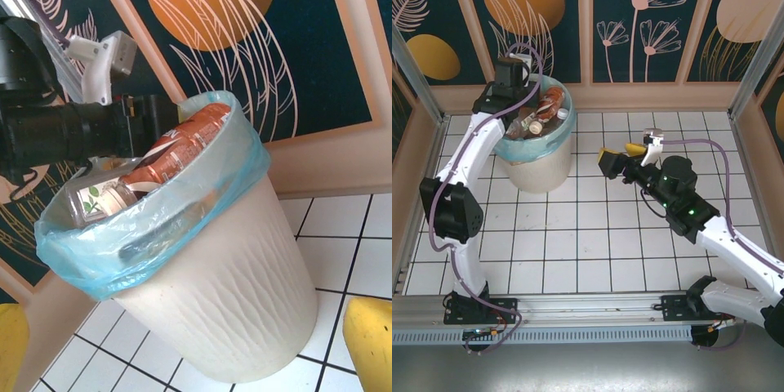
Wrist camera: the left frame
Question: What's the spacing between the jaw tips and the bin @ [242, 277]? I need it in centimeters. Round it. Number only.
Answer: 24

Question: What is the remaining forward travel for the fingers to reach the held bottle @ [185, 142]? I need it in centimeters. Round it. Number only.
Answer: 23

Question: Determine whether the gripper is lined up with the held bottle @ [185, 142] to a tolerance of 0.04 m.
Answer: yep

